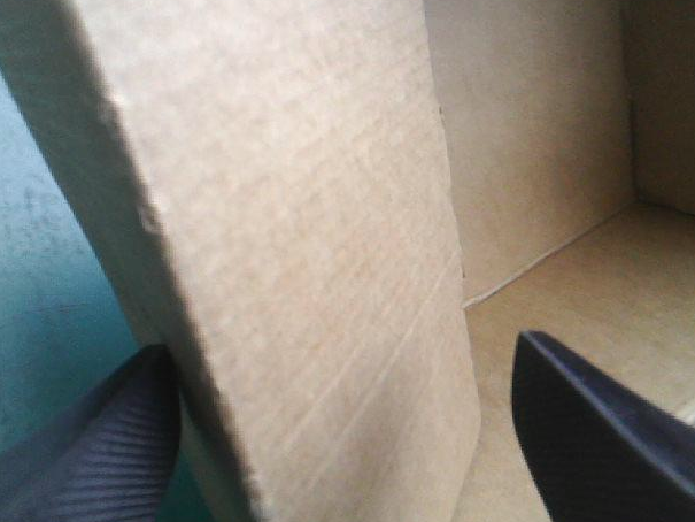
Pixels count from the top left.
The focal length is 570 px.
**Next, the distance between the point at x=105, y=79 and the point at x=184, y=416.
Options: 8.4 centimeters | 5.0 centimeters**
8.4 centimeters

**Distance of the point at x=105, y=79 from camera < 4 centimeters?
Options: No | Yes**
No

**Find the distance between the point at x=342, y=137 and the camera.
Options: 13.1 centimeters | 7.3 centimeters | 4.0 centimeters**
13.1 centimeters

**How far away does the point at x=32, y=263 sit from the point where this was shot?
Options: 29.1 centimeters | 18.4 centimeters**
29.1 centimeters

